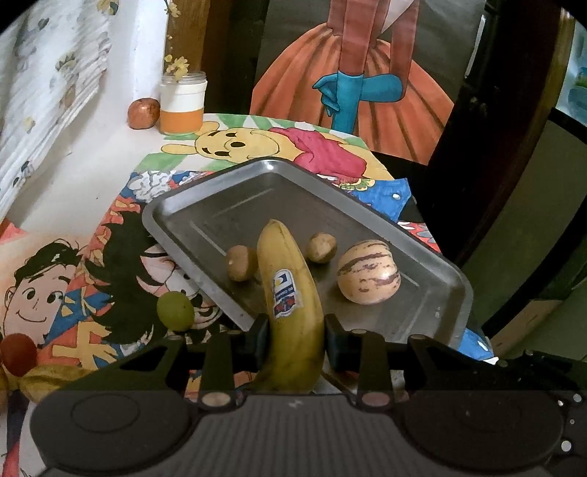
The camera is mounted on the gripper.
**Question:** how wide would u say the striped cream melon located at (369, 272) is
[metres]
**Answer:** approx. 0.046 m

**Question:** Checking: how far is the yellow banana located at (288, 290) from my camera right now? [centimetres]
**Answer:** approx. 13.7 cm

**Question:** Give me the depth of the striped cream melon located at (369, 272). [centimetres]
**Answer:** approx. 18.9 cm

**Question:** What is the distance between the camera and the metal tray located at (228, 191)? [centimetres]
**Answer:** approx. 29.9 cm

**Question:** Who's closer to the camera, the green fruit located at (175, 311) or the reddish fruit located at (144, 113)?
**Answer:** the green fruit

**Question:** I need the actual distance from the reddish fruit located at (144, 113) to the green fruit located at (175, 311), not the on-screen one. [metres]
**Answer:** approx. 0.414 m

